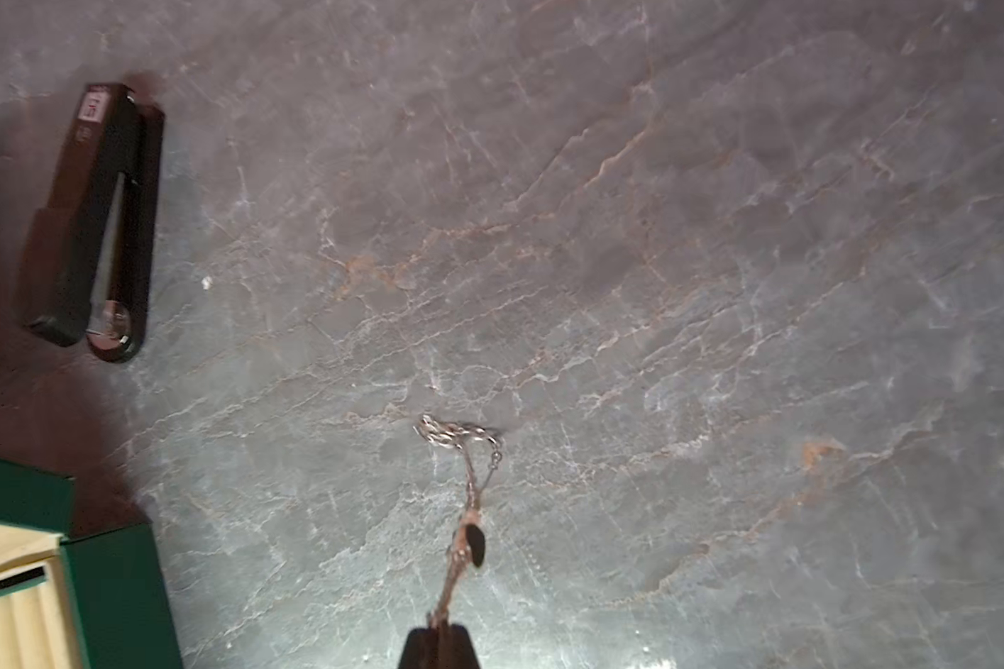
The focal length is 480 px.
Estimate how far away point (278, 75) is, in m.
0.297
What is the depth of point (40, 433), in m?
0.305
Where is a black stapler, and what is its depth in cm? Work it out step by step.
Pixel: (93, 224)
Edge pixels: (76, 341), (109, 83)
Apparent span = √((109 - 76)² + (341 - 83)²) = 260 px
Physical span ≈ 14.1 cm
Distance = focal length · physical span / apparent span = 480 · 14.1 / 260 = 26.0 cm
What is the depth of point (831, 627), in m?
0.231
